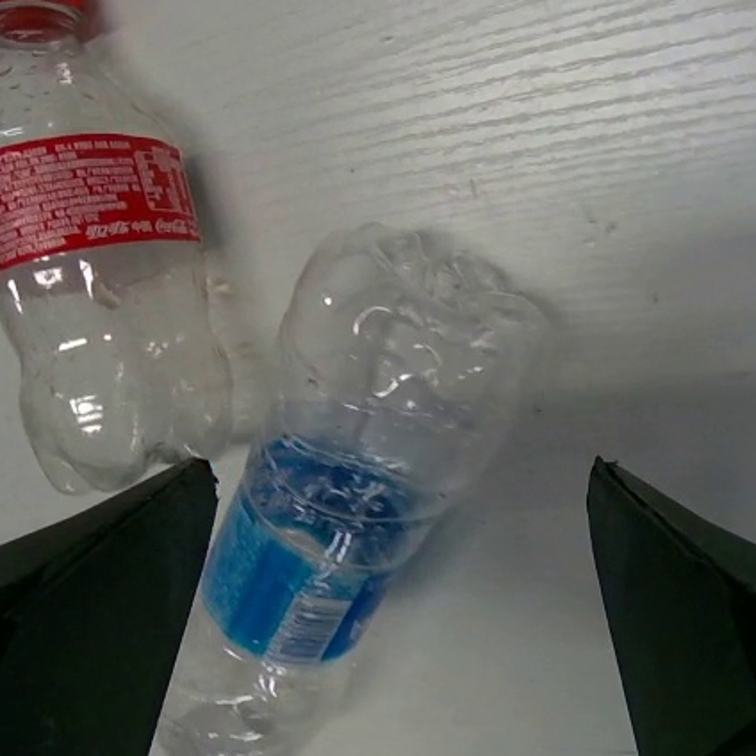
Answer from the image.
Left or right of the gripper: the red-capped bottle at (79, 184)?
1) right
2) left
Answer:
2
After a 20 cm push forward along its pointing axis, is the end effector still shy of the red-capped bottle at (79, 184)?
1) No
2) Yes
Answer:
1
